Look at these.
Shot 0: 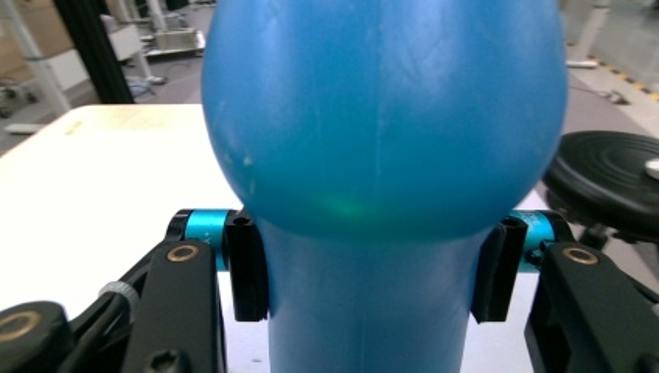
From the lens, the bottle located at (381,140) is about 5.1 cm away.
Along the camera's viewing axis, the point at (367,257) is 6.1 cm out.
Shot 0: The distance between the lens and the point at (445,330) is 7.7 cm.
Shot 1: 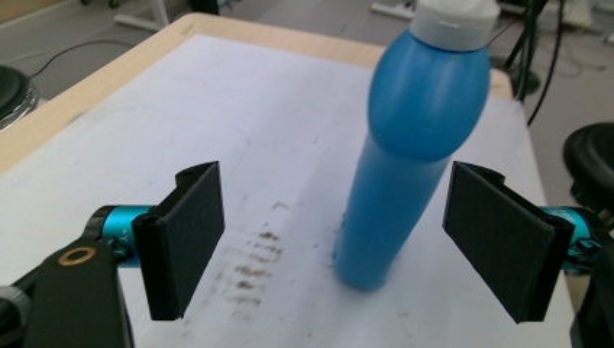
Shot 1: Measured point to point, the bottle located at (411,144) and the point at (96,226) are 11.2 cm apart.
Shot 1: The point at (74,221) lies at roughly 26.3 cm from the camera.
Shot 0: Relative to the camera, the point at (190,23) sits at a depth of 316.1 cm.
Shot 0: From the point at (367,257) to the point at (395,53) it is 3.4 cm.
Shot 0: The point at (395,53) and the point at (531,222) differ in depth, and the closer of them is the point at (395,53).
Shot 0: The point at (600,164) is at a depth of 61.8 cm.
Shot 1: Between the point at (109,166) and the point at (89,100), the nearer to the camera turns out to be the point at (109,166).
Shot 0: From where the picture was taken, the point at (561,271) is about 6.5 cm away.
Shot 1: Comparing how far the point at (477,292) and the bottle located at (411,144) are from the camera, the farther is the point at (477,292).
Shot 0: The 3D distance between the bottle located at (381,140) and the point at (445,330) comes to 5.2 cm.
